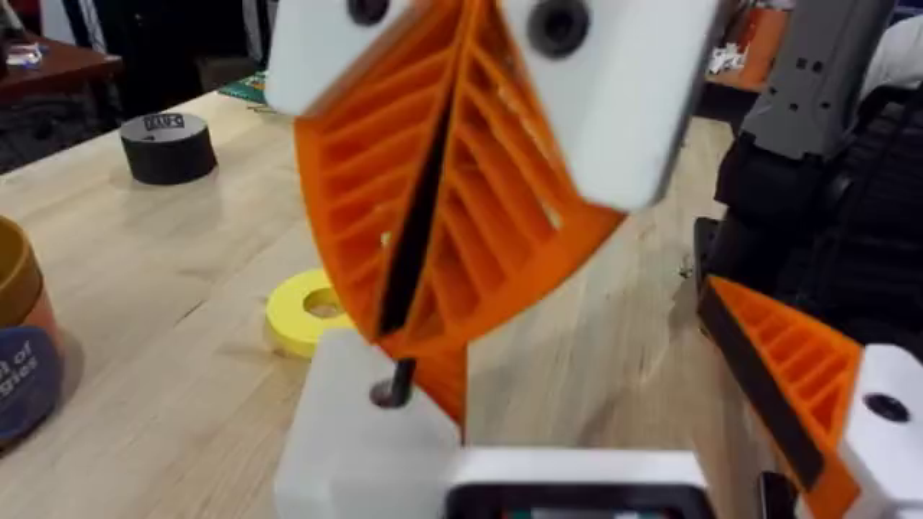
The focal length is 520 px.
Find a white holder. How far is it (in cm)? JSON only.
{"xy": [354, 441], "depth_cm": 11.3}
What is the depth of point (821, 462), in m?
0.137
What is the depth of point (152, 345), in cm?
37.5
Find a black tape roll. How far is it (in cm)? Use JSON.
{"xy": [165, 144], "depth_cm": 54.3}
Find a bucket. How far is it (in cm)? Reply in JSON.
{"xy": [22, 346], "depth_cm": 28.3}
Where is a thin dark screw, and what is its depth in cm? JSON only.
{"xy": [390, 389], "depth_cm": 12.9}
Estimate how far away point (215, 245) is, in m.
0.480
